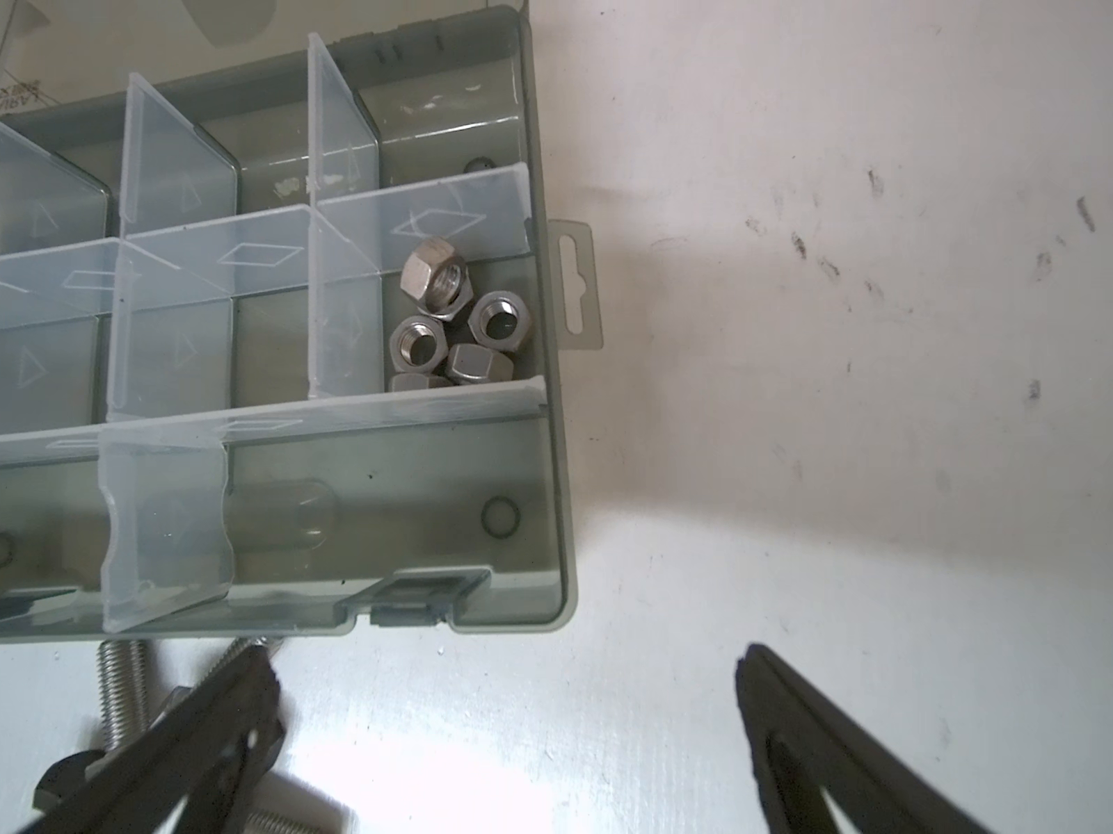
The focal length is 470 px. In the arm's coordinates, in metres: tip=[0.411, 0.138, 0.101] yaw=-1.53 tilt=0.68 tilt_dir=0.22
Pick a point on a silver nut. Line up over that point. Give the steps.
Silver nut: pixel (478, 363)
Going straight down, the gripper lands at: (518, 633)
Offset right in the picture ≈ -0.017 m
Offset up in the picture ≈ 0.082 m
Picture right, in the arm's axes = (cos(yaw), sin(yaw)) = (cos(-1.53), sin(-1.53)) = (0.041, -0.999)
Picture up, in the arm's axes = (-sin(yaw), cos(yaw)) = (0.999, 0.041)
Move = offset right × picture right + offset up × picture up = -0.017 × (0.041, -0.999) + 0.082 × (0.999, 0.041) = (0.081, 0.020) m
Target = tip + move = (0.411, 0.138) + (0.081, 0.020) = (0.492, 0.158) m
Length of the move = √(0.081² + 0.020²) = 0.083 m
Already lined up (within 0.02 m)? 0.083 ≥ 0.02, so no
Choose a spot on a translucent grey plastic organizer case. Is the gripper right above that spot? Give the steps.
Translucent grey plastic organizer case: pixel (167, 464)
Going straight down, the gripper lands at: (518, 633)
Offset right in the picture ≈ -0.134 m
Offset up in the picture ≈ 0.047 m
Picture right, in the arm's axes = (cos(yaw), sin(yaw)) = (cos(-1.53), sin(-1.53)) = (0.041, -0.999)
Picture up, in the arm's axes = (-sin(yaw), cos(yaw)) = (0.999, 0.041)
Move = offset right × picture right + offset up × picture up = -0.134 × (0.041, -0.999) + 0.047 × (0.999, 0.041) = (0.041, 0.136) m
Target = tip + move = (0.411, 0.138) + (0.041, 0.136) = (0.452, 0.274) m
Length of the move = √(0.041² + 0.136²) = 0.142 m
Lined up (within 0.02 m)? 0.142 ≥ 0.02, so no
